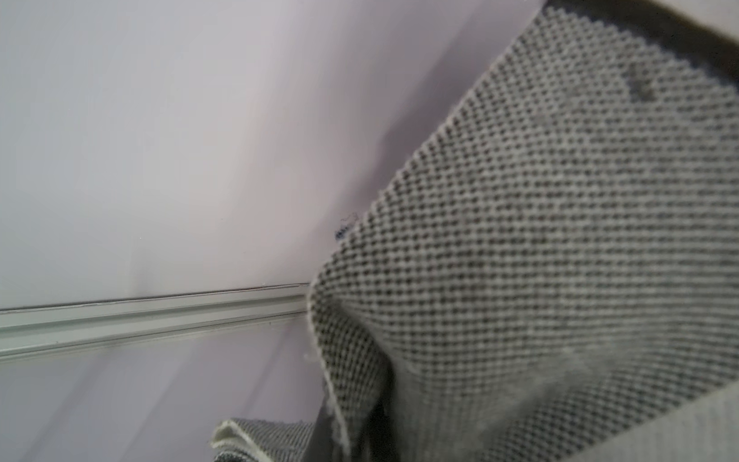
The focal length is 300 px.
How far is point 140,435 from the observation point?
0.261m

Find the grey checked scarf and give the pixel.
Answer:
[560, 253]

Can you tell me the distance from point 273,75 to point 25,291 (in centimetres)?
26.7

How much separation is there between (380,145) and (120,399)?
12.54 inches

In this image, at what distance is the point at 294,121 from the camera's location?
0.591 ft

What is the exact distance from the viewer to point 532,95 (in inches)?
2.46

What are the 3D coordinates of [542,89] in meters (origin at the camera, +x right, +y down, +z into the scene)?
(0.034, -0.026, 0.062)

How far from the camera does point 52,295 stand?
0.243 meters

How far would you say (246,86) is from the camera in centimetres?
15.4

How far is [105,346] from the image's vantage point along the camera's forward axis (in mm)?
281

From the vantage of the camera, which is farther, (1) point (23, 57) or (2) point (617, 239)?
(1) point (23, 57)

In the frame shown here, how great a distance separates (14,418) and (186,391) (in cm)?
12.2

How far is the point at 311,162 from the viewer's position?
0.213 metres

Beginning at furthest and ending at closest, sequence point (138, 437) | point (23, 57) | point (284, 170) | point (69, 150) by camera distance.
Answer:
point (138, 437), point (284, 170), point (69, 150), point (23, 57)

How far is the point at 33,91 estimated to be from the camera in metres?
0.124

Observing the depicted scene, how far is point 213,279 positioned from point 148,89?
0.691 ft

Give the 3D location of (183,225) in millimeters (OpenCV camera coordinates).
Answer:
(-142, -4, 224)

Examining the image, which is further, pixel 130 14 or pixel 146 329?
pixel 146 329
